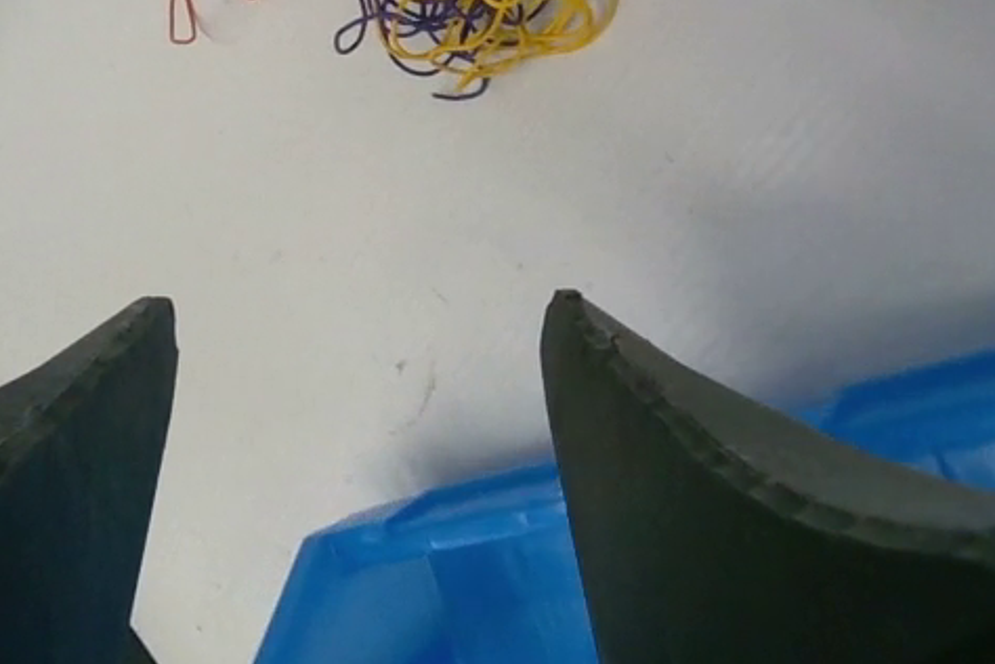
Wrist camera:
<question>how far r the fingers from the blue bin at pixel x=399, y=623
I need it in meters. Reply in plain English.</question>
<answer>The fingertips are 0.252 m from the blue bin at pixel x=399, y=623.</answer>
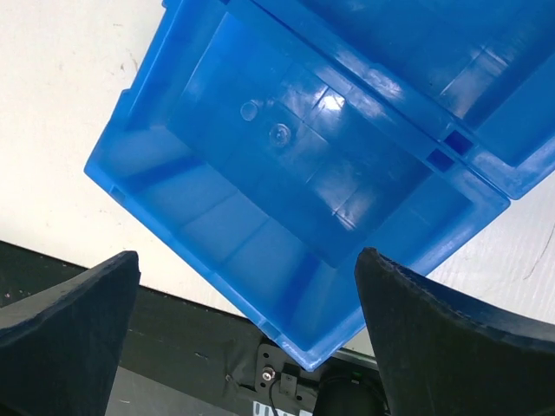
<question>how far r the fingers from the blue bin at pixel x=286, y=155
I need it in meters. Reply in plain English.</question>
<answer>The fingertips are 0.183 m from the blue bin at pixel x=286, y=155.</answer>
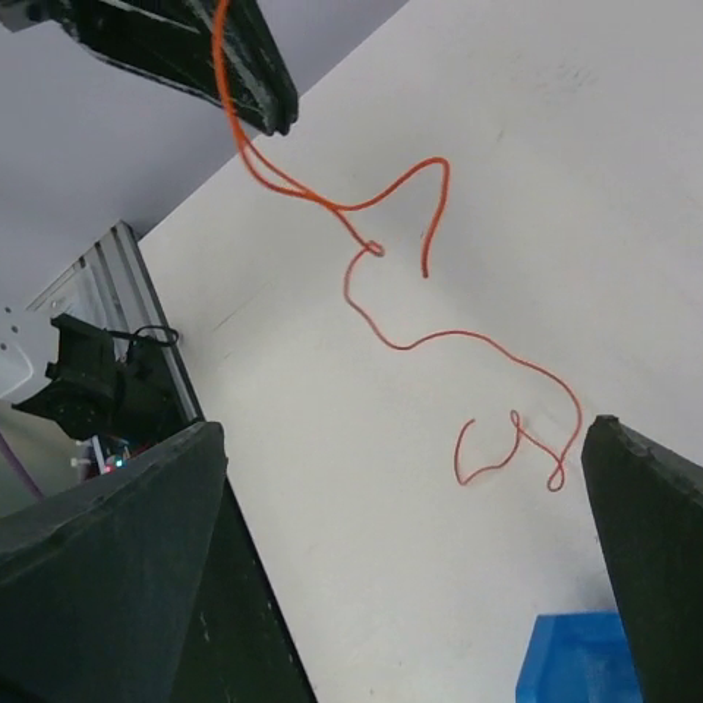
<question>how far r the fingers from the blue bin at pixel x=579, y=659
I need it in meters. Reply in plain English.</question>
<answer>The fingertips are 0.294 m from the blue bin.</answer>
